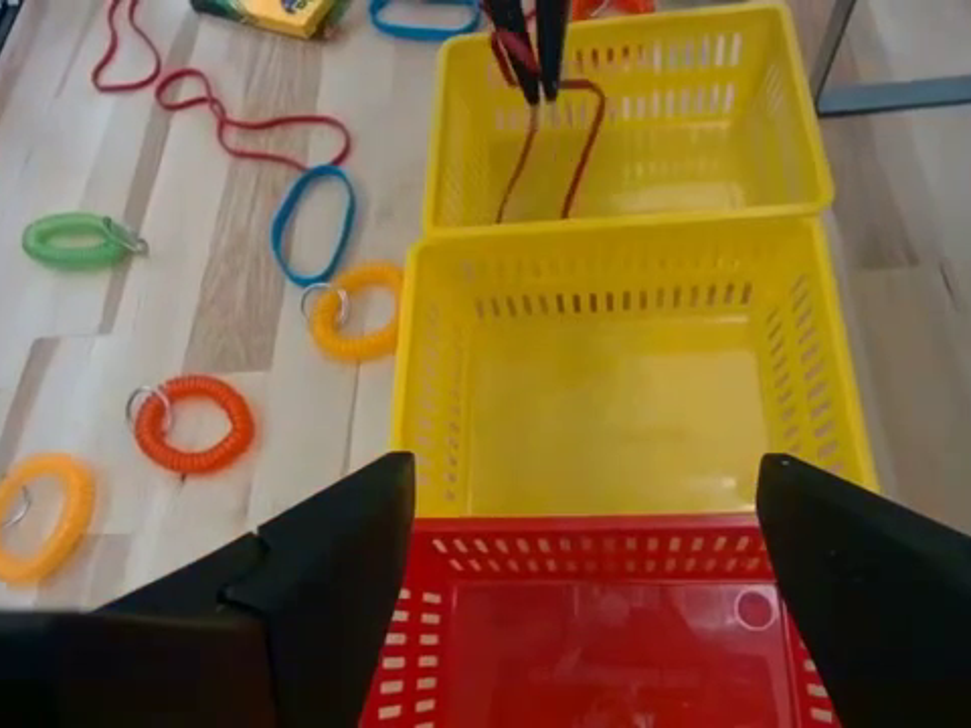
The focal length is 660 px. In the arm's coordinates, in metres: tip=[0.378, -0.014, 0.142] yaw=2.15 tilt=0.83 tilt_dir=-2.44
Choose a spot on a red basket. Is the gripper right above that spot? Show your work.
Red basket: pixel (585, 623)
Going straight down, the gripper lands at: (606, 597)
Error right in the image ≈ -0.008 m
Error up in the image ≈ -0.009 m
Image right, in the arm's axes = (cos(yaw), sin(yaw)) = (cos(2.15), sin(2.15)) = (-0.547, 0.837)
Image up, in the arm's axes = (-sin(yaw), cos(yaw)) = (-0.837, -0.547)
Move = error right * image right + error up * image up = -0.008 * (-0.547, 0.837) + (-0.009) * (-0.837, -0.547) = (0.012, -0.002) m
New position = tip + move = (0.378, -0.014) + (0.012, -0.002) = (0.390, -0.016) m
Distance to move = sqrt(0.012^2 + (-0.002)^2) = 0.012 m
Lined up (within 0.02 m)? 0.012 < 0.02, so yes
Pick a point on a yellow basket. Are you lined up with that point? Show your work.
Yellow basket: pixel (626, 356)
Going straight down, the gripper lands at: (606, 597)
Error right in the image ≈ 0.013 m
Error up in the image ≈ 0.098 m
Image right, in the arm's axes = (cos(yaw), sin(yaw)) = (cos(2.15), sin(2.15)) = (-0.547, 0.837)
Image up, in the arm's axes = (-sin(yaw), cos(yaw)) = (-0.837, -0.547)
Move = error right * image right + error up * image up = 0.013 * (-0.547, 0.837) + 0.098 * (-0.837, -0.547) = (-0.089, -0.043) m
New position = tip + move = (0.378, -0.014) + (-0.089, -0.043) = (0.289, -0.057) m
Distance to move = sqrt((-0.089)^2 + (-0.043)^2) = 0.099 m
Lined up (within 0.02 m)? 0.099 >= 0.02, so no
